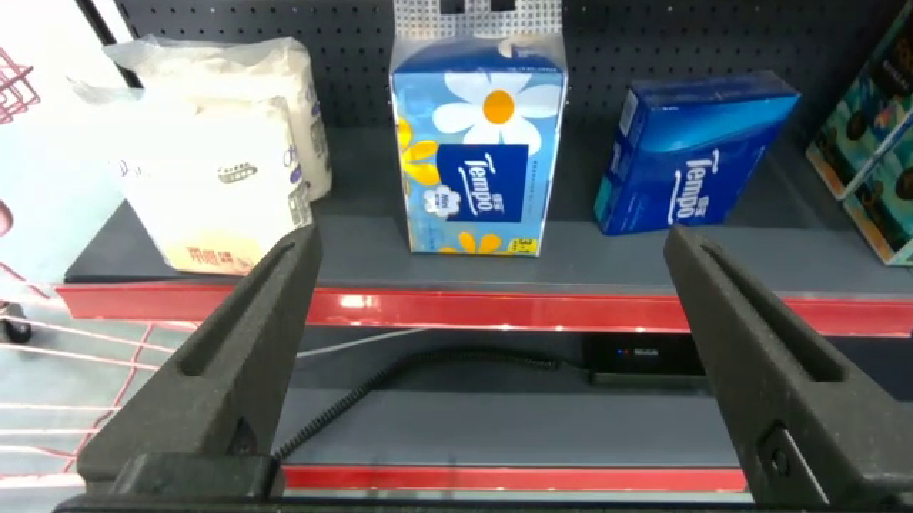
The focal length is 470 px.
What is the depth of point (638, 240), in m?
0.505
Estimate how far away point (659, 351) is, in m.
0.821
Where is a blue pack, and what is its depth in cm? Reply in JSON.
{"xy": [699, 126], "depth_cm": 41.5}
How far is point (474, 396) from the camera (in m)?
0.791
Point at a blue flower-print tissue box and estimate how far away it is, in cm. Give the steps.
Location: (477, 83)
Edge pixels: (396, 129), (556, 148)
Apparent span = √((556 − 396)² + (148 − 129)²) = 161 px
Real span ≈ 13.1 cm
Depth = focal length × real span ÷ apparent span = 470 × 13.1 ÷ 161 = 38.2 cm
